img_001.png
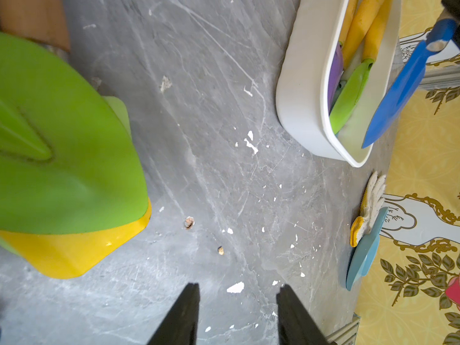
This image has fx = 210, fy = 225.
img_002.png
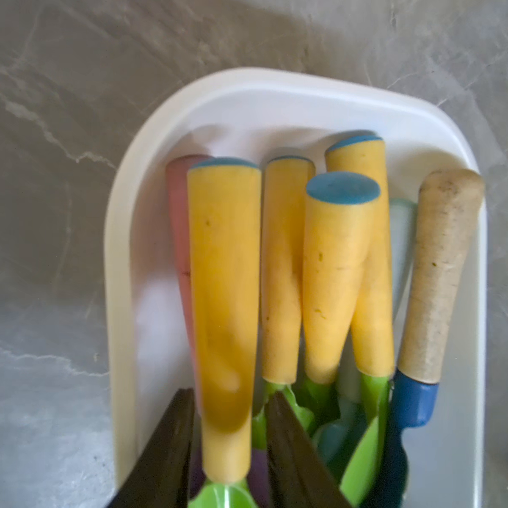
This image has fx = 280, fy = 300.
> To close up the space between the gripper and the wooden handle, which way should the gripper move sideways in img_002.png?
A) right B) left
A
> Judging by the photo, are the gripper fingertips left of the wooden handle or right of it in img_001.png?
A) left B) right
B
